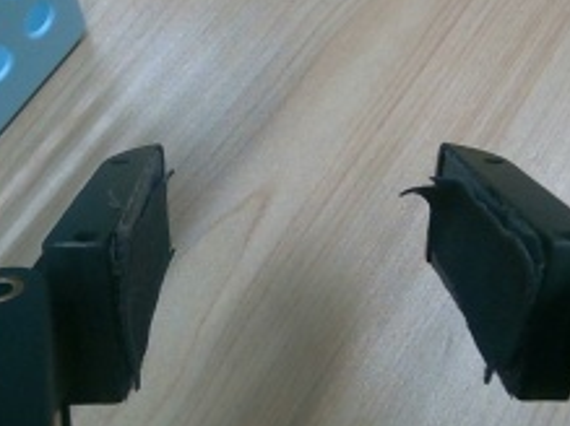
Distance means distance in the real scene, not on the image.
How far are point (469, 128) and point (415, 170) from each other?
2.0 centimetres

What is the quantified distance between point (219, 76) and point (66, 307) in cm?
9.3

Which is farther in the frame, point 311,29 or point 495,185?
point 311,29

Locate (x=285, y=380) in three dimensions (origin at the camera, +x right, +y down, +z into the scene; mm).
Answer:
(0, 38, 129)

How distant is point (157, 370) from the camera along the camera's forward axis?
12.8 centimetres

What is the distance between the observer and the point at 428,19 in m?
0.16

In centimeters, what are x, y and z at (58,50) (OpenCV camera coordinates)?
(-5.9, -4.3, 14.4)

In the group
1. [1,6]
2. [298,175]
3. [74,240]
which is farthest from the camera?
[298,175]

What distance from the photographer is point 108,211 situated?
0.08 m

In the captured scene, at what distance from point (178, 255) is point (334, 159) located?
47 millimetres

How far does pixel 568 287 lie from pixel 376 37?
103 millimetres

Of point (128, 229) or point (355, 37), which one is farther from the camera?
point (355, 37)

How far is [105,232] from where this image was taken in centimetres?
7.5

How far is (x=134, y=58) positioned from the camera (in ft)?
0.50

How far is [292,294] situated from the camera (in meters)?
0.14

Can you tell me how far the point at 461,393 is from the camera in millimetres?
131

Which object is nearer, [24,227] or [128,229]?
[128,229]

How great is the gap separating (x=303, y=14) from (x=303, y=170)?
4.8cm

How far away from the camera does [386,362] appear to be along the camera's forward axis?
0.434 ft

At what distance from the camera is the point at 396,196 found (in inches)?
5.70

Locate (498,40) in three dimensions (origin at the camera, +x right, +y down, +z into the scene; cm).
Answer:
(6.0, -4.9, 16.1)

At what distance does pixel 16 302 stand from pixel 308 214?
85mm

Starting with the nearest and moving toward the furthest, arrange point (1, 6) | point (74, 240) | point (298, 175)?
point (74, 240)
point (1, 6)
point (298, 175)
